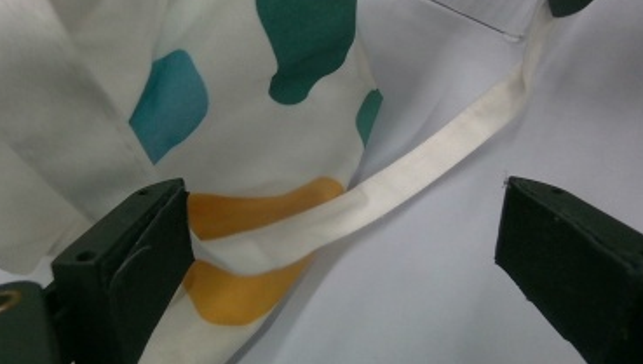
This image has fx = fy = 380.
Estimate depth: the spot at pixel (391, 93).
0.282 metres
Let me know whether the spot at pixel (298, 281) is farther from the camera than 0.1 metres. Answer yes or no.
yes
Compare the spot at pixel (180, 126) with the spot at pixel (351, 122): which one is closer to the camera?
the spot at pixel (180, 126)
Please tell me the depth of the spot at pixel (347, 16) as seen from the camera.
0.182 metres
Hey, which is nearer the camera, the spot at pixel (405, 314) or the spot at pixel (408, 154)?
the spot at pixel (405, 314)
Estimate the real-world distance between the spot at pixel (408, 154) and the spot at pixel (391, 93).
0.058 metres
